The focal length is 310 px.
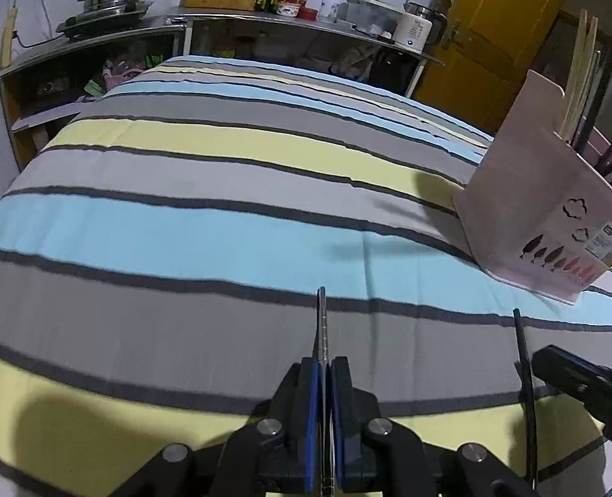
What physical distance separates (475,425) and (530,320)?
10.2 centimetres

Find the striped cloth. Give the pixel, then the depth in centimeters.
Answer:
(207, 244), 14.5 centimeters

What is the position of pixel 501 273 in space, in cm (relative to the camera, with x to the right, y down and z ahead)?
(13.9, 1.4, 18.6)

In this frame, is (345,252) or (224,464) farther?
(345,252)

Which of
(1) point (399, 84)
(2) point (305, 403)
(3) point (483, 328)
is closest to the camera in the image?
(2) point (305, 403)

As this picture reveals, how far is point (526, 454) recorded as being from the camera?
0.336ft

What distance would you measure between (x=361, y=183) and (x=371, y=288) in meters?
0.090

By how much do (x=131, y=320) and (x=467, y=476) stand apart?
129 millimetres

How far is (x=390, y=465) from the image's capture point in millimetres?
59

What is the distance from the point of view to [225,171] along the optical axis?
0.185 m

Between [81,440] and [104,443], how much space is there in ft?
0.036

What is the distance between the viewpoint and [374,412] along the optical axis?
8.4 cm

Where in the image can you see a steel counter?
[229, 13]

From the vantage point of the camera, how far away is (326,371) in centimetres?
11.4

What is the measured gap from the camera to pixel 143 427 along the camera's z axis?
8.5cm

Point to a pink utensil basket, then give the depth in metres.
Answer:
[548, 205], 0.143 metres

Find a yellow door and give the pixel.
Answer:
[499, 27]

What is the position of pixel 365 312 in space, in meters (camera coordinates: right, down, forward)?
(0.028, 0.030, 0.140)

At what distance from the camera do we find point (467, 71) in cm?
131.7

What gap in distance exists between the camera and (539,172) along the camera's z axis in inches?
5.68

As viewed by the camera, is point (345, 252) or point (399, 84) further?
point (399, 84)

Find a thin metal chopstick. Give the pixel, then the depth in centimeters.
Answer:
(321,323), 13.0 centimeters
